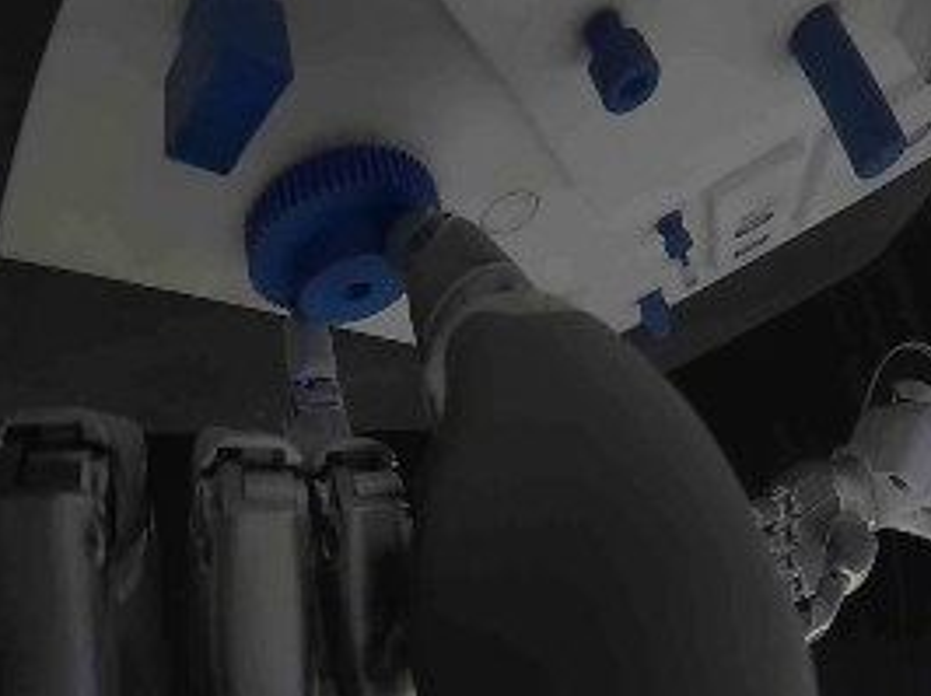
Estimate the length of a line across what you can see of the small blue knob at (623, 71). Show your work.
True size ≈ 1.7 cm
Edges: (595, 14), (639, 102)
Size in pixels = sqrt((639 - 595)^2 + (102 - 14)^2) = 98 px
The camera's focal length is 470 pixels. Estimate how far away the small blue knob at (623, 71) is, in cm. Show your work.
Depth = focal length * true size / size in pixels = 470 * 1.7 / 98 = 8.2 cm
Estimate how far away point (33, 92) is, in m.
0.067
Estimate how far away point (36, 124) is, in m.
0.073
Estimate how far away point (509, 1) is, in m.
0.075
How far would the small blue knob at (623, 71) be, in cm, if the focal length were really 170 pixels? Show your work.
Depth = focal length * true size / size in pixels = 170 * 1.7 / 98 = 2.9 cm
